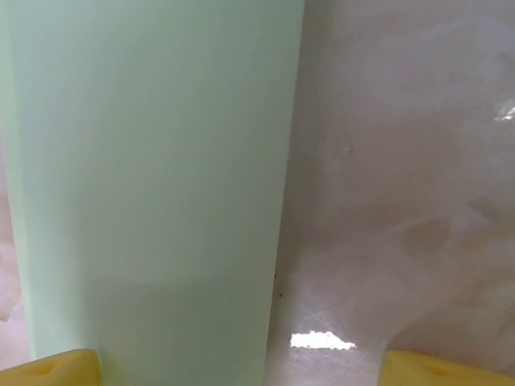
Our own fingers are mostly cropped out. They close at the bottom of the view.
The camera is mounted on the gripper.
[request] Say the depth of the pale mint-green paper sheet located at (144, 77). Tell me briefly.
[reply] Approximately 3.6 in.
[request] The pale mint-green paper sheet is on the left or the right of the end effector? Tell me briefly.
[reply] Hmm, left.
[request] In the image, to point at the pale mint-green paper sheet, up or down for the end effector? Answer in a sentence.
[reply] I'd say up.
